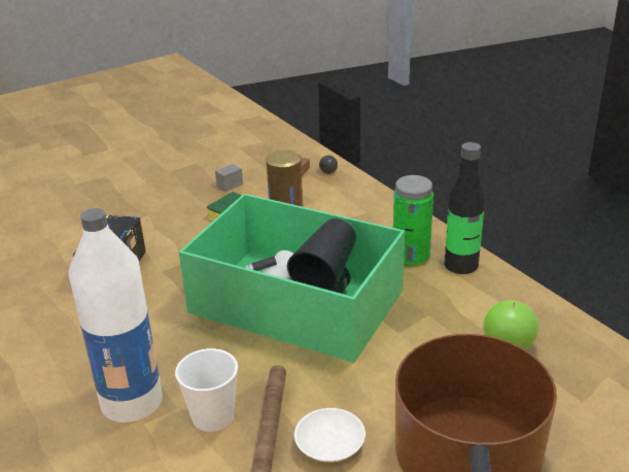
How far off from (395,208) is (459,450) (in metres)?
0.54

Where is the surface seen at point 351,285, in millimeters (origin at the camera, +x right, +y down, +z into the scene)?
(63, 85, 1393)

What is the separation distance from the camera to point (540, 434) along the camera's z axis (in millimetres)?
965

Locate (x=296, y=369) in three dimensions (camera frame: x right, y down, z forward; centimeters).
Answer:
(-2.6, 19.9, 122.5)

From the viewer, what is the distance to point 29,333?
1318mm

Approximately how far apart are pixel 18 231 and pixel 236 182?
431 mm

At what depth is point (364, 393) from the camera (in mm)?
1178

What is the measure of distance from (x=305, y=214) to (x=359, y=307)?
251mm

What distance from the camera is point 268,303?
4.108 feet

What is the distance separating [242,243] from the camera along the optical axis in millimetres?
1460

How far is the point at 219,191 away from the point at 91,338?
66.2 cm

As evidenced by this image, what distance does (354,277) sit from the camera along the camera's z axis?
1.41m

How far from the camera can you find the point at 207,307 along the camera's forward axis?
1321mm

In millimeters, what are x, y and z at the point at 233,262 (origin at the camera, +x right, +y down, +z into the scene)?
(-143, 46, 1444)

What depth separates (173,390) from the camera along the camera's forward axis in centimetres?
119.7

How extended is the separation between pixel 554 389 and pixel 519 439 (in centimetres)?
10.2

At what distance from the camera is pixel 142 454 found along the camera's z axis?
109.4 cm
